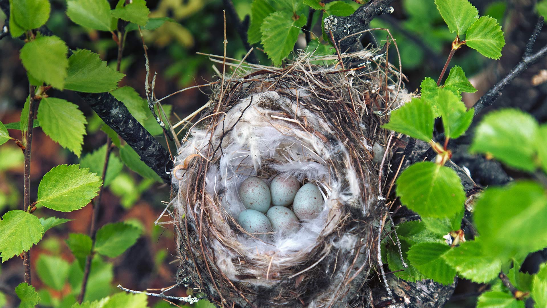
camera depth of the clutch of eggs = 236 mm
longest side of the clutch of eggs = 43 mm
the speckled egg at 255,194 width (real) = 15 mm
